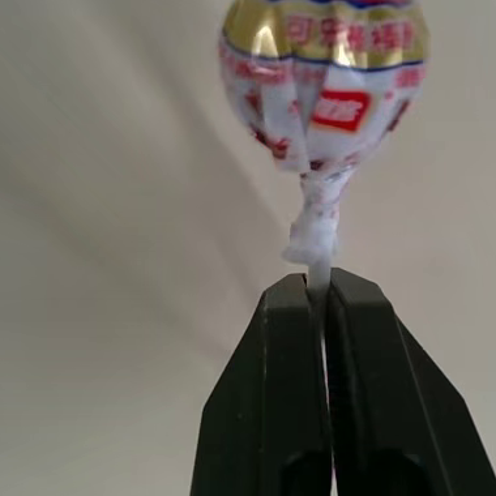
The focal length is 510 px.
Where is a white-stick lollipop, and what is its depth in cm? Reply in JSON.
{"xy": [324, 55], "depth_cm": 7.3}
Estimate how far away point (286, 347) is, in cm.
7.0
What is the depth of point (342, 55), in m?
0.073
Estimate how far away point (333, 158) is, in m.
0.081
